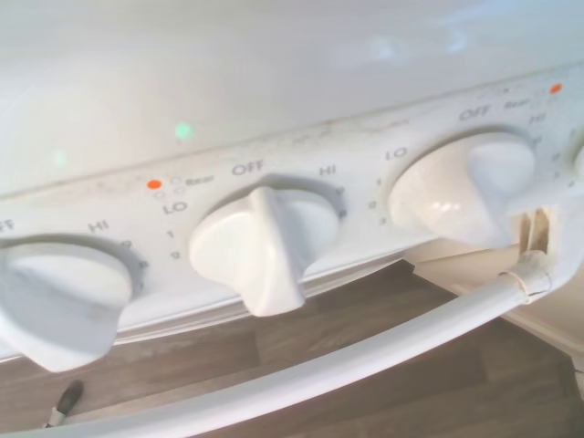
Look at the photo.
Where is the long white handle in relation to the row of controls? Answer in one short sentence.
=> The long white handle is below the row of knobs on the front of the stove.
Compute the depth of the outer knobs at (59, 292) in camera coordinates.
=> Around 16.4 centimeters.
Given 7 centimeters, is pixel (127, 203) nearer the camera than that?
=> No.
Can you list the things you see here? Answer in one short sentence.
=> I see a white stove panel with white knobs, a white handle, a plank-look floor and a dark-handled object on the floor.
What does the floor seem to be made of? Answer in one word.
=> Wood
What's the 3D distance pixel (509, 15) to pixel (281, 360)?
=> Around 95.6 centimeters.
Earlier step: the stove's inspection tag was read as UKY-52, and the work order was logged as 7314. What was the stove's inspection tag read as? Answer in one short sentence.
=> The inspection tag was read as UKY-52.
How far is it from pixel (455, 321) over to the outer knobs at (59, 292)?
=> Around 18.2 centimeters.
